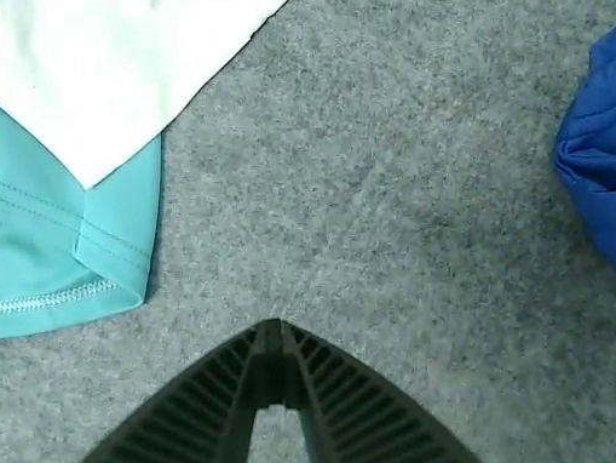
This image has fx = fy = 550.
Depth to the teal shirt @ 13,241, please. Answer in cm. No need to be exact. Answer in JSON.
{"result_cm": 25}
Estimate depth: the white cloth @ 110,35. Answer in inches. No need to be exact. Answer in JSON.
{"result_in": 9}
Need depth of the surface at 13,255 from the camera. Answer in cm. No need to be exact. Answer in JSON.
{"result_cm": 25}
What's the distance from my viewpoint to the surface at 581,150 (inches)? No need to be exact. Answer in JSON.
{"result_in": 10}
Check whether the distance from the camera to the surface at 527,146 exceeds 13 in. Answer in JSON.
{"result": false}
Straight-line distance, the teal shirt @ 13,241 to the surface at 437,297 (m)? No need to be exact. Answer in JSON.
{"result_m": 0.20}
